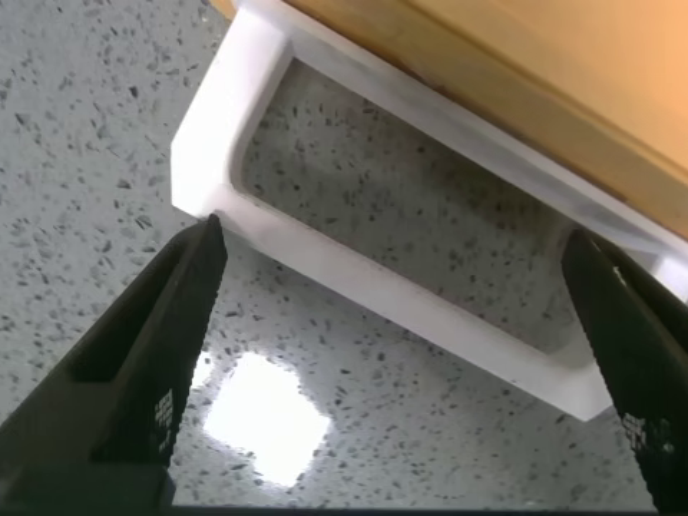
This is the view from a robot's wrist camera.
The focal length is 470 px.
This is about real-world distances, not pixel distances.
How far would I have to move to get from point (512, 287) to point (273, 271) in a straight line? Reply in plain English.
In the real scene, point (512, 287) and point (273, 271) are separated by 8.8 centimeters, point to point.
Would you say point (512, 287) or the handle at (377, 273) is farther from the camera? Reply in plain English.
Looking at point (512, 287) and the handle at (377, 273), the one further back is point (512, 287).
Looking at this photo, what's the depth of point (273, 271)? Reply in plain English.
From the viewpoint of this photo, point (273, 271) is 16.6 centimeters away.
Quick sanity check: point (417, 402) more than 10 centimeters out from the camera?
Yes
Camera-to-point (533, 457) range? Reply in plain English.
The distance between the camera and point (533, 457) comes out to 17.8 centimeters.
